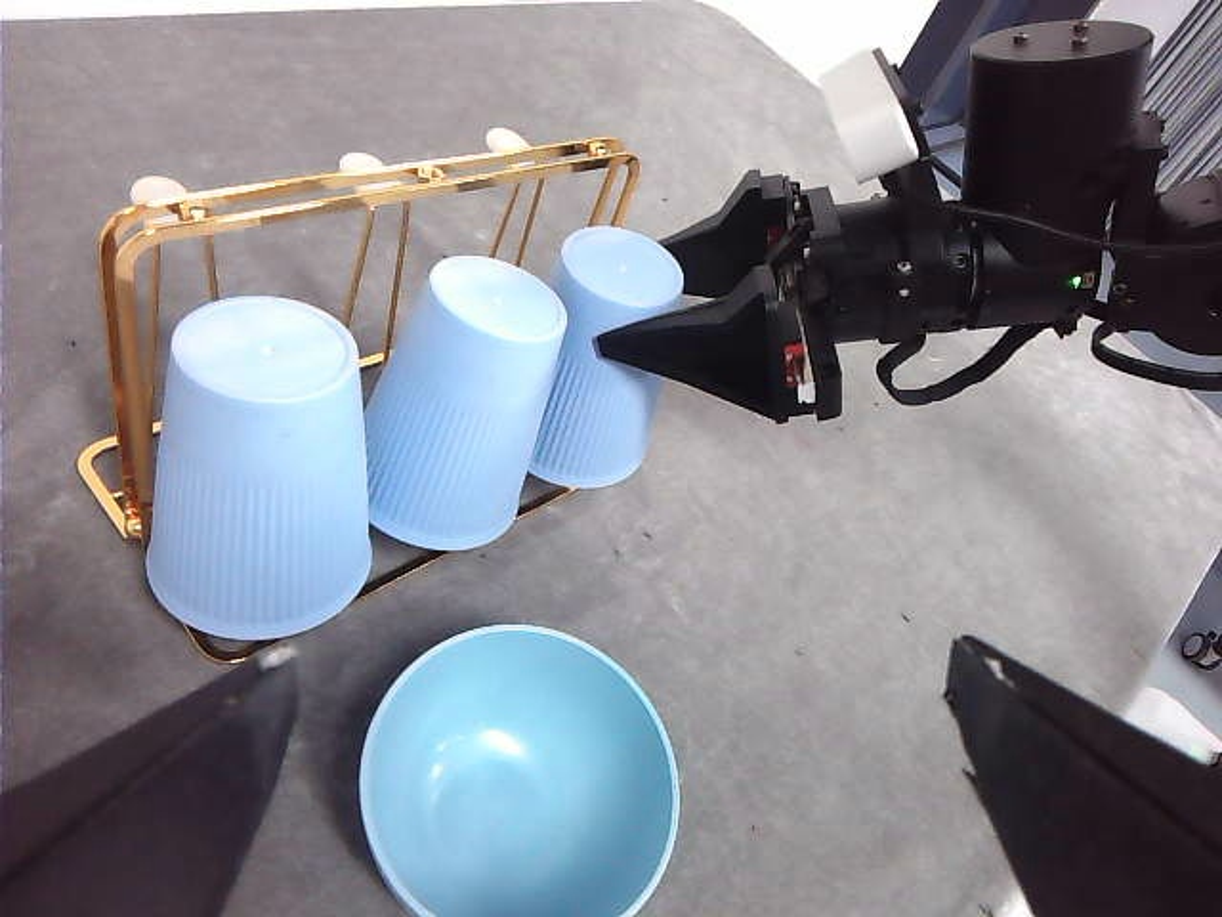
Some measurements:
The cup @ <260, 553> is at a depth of 12.1in.
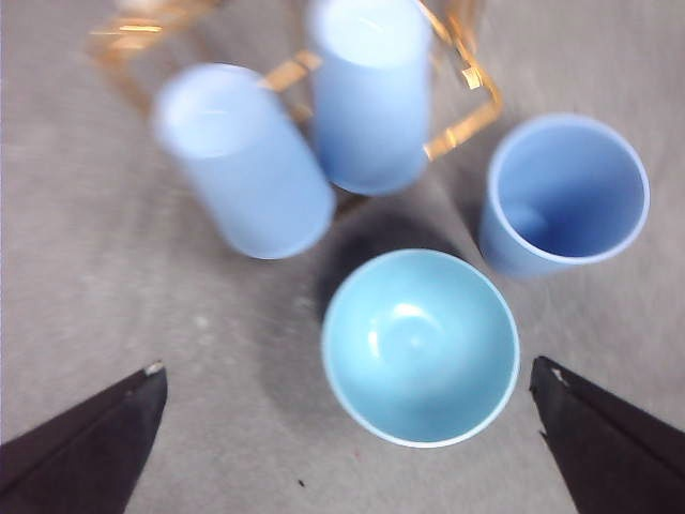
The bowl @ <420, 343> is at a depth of 13.6in.
